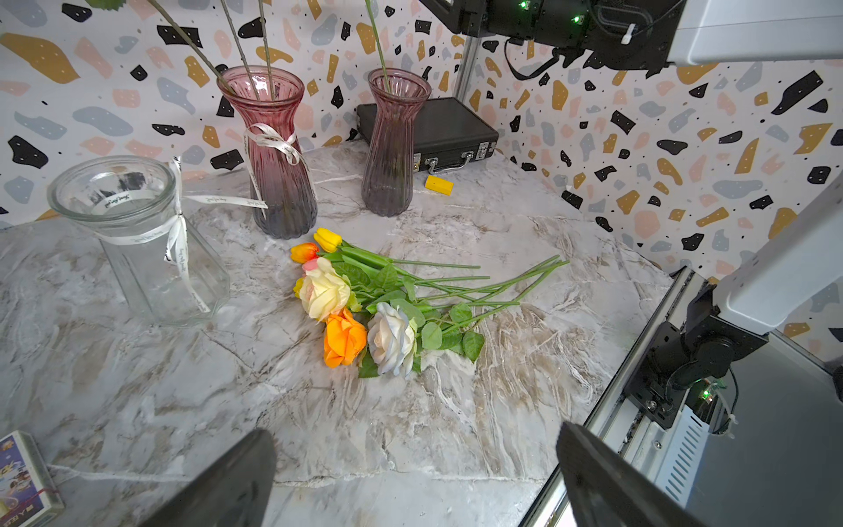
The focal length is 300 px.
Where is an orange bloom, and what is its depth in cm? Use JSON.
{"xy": [344, 330], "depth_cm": 37.9}
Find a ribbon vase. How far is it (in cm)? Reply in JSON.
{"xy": [276, 165], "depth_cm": 39.8}
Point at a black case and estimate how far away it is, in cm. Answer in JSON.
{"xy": [449, 132], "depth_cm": 68.7}
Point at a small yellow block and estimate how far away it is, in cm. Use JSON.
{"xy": [440, 185], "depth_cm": 64.8}
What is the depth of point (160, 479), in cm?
29.6
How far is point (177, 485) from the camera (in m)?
0.296
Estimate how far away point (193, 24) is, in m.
0.436
